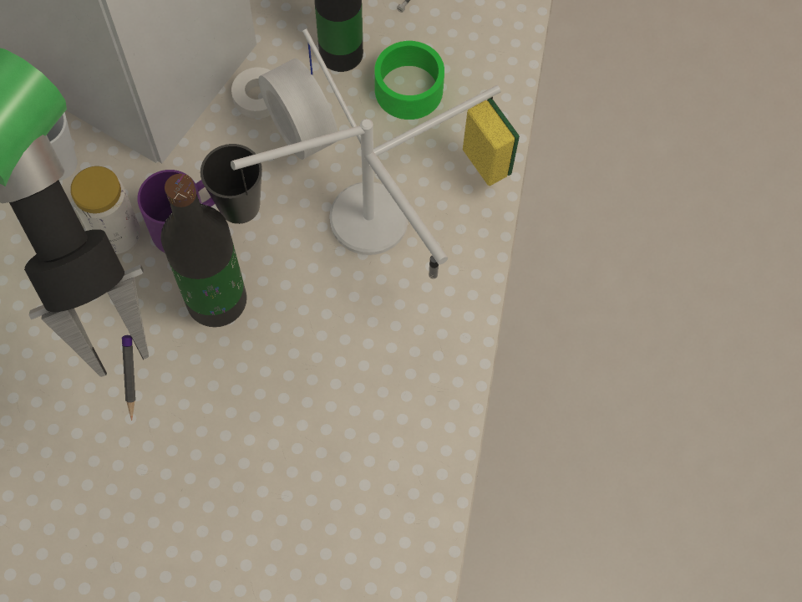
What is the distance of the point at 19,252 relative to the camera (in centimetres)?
157.1

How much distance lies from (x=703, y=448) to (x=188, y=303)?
119.7cm

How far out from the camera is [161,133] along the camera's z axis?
1.573 meters

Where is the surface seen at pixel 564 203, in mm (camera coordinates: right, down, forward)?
(330, -197, 2511)

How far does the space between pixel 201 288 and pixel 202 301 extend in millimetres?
41

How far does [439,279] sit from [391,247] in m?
0.074

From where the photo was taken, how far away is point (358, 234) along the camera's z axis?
1.570m

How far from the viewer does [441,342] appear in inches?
60.29

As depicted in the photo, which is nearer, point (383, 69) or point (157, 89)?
point (157, 89)

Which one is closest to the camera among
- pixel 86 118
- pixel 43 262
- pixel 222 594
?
pixel 43 262

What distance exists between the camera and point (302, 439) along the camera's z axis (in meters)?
1.483

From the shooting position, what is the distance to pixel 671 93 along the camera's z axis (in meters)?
2.612

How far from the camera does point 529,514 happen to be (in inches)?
89.34

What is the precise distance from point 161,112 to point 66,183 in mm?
172

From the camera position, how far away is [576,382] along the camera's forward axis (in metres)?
2.367

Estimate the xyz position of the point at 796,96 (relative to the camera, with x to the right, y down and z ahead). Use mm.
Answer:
(831, -429, 2612)

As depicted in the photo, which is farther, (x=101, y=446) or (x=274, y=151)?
(x=101, y=446)
